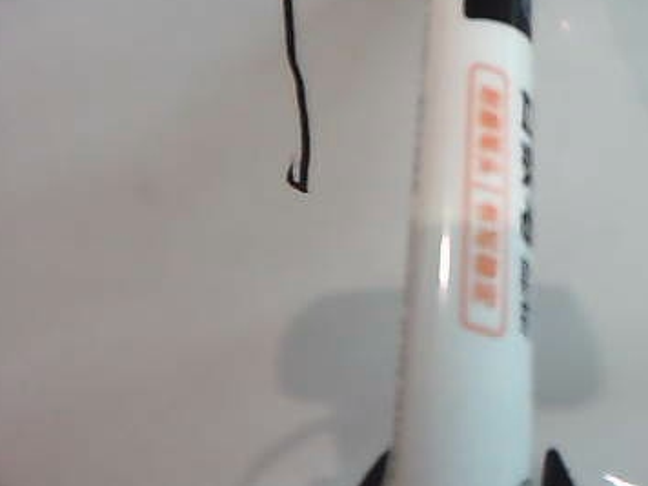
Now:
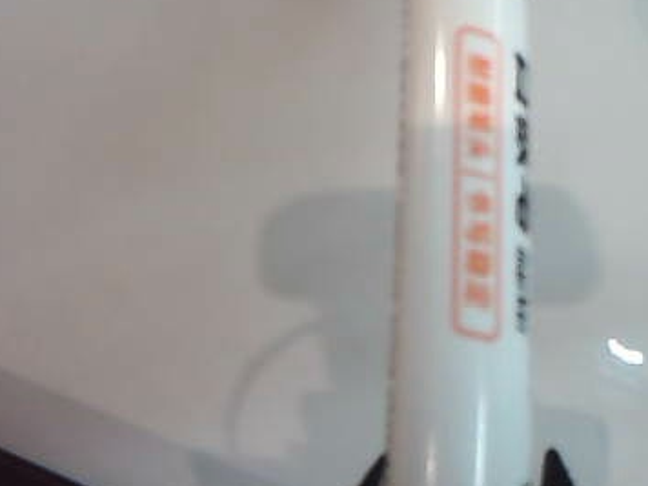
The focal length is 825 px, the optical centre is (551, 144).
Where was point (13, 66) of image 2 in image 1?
[75, 250]
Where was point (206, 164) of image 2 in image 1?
[228, 341]
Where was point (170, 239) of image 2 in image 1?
[190, 399]
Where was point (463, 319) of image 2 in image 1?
moved
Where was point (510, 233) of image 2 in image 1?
moved
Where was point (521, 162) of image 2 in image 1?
moved
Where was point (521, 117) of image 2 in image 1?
moved
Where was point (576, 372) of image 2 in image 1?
out of view
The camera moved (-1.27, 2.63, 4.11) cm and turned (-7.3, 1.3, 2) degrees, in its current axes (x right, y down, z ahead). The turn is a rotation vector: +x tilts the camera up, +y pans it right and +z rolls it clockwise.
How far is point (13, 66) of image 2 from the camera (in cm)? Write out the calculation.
Same point in image 1: (75, 250)
Lens distortion: small
Without the rotation = (75, 250) rotated by (7.3, -1.3, -2) degrees = (57, 162)
Disparity in y = 162 − 66 = 96 px
Pixels from centre = 162 − 144 = 18 px
Depth = (focal length × move down − pixels from centre × move ahead) / disparity = (825 × 2.63 − 18 × 4.11) / 96 = (2169.75 − 73.98) / 96 = 2095.77 / 96 = 21.8 cm
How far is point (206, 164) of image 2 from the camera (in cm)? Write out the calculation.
Same point in image 1: (228, 341)
Lens distortion: small
Without the rotation = (228, 341) rotated by (7.3, -1.3, -2) degrees = (219, 245)
Disparity in y = 245 − 164 = 81 px
Pixels from centre = 245 − 144 = 101 px
Depth = (focal length × move down − pixels from centre × move ahead) / disparity = (825 × 2.63 − 101 × 4.11) / 81 = (2169.75 − 415.11) / 81 = 1754.64 / 81 = 21.7 cm
